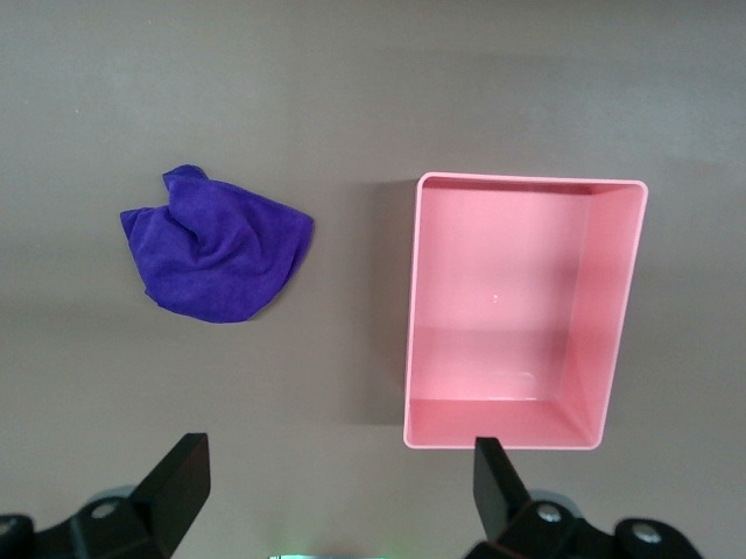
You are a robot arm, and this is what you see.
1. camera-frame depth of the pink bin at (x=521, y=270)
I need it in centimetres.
58.5 centimetres
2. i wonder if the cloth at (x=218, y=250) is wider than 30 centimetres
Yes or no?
no
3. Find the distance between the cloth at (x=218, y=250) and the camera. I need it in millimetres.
533 millimetres
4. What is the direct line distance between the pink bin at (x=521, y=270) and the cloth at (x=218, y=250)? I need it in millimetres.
379 millimetres
